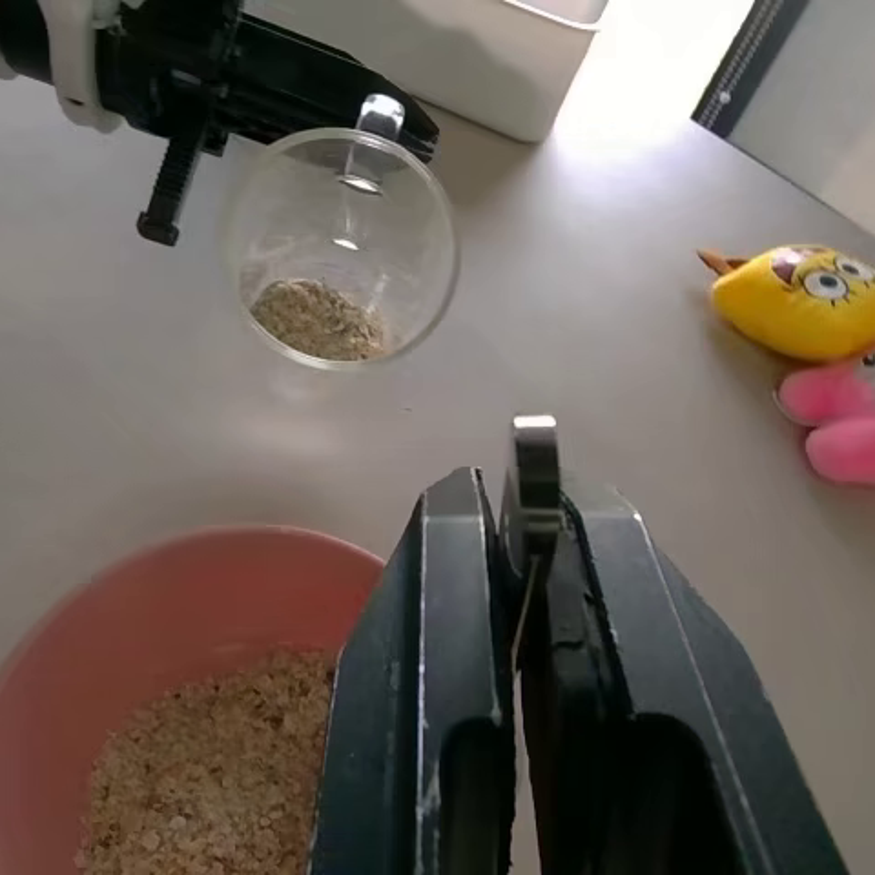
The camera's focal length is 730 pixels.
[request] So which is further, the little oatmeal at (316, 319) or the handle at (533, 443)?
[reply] Probably the little oatmeal.
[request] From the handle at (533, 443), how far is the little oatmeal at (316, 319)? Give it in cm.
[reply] Close to 26.4 cm.
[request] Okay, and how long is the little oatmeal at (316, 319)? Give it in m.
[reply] Estimated 0.058 m.
